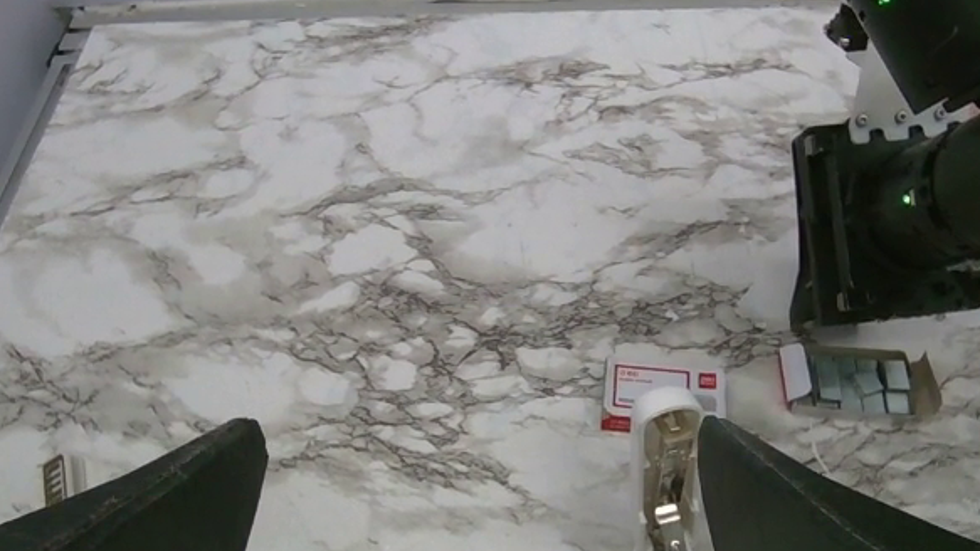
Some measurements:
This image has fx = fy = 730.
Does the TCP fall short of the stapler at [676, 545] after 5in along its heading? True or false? False
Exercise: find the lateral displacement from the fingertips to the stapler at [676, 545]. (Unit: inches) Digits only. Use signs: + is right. +3.3
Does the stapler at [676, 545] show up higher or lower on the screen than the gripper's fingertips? Lower
